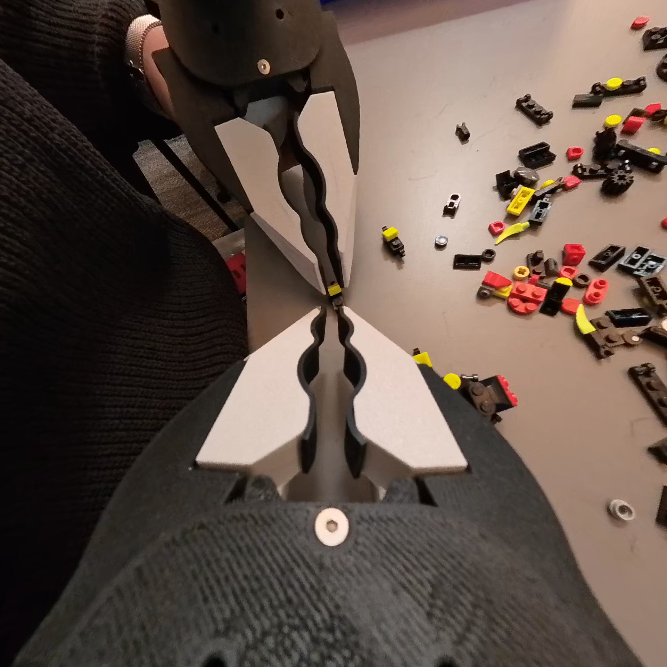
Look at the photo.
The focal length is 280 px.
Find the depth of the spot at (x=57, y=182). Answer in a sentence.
The camera is separated from the spot at (x=57, y=182) by 138 millimetres.
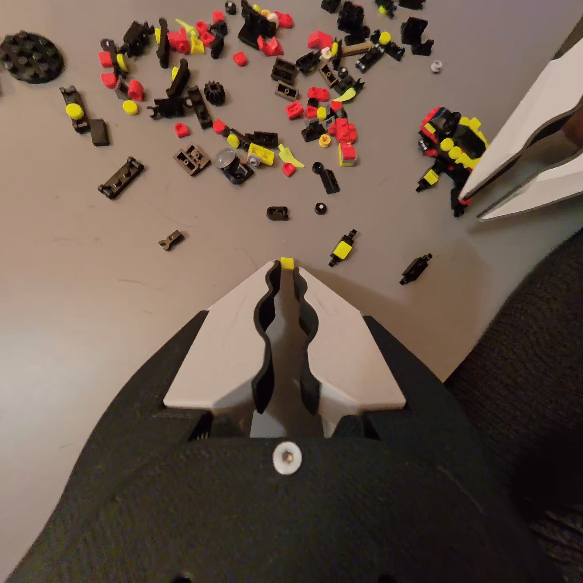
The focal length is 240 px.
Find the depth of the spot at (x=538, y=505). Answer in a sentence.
The camera is separated from the spot at (x=538, y=505) by 117 millimetres.
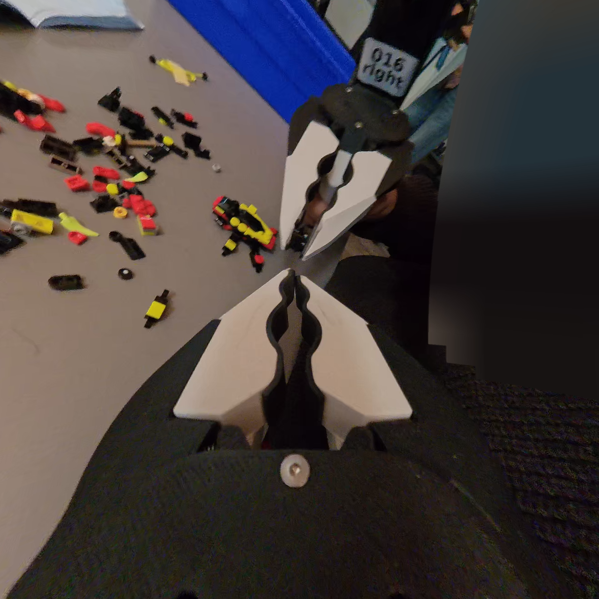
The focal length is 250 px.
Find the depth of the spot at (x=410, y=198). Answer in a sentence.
The camera is separated from the spot at (x=410, y=198) by 303 millimetres.
